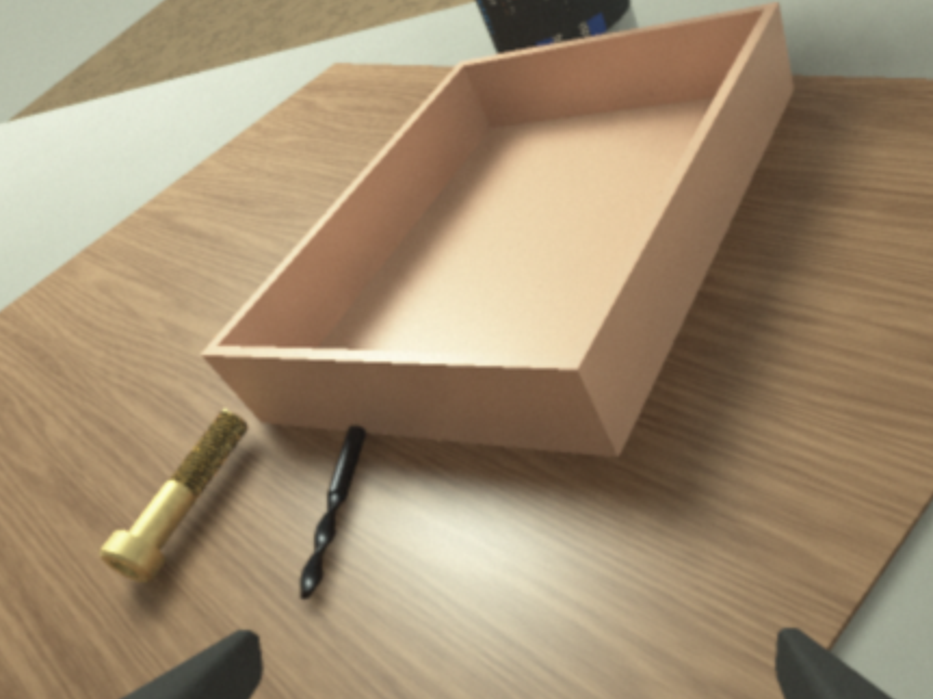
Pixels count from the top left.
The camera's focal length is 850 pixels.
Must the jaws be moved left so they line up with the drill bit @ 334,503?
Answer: Yep.
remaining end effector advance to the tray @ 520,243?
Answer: Approx. 0.177 m.
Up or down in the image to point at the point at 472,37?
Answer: Head up to aim at the point at 472,37.
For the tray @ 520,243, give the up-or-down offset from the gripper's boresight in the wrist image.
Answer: Roughly 0.055 m up.
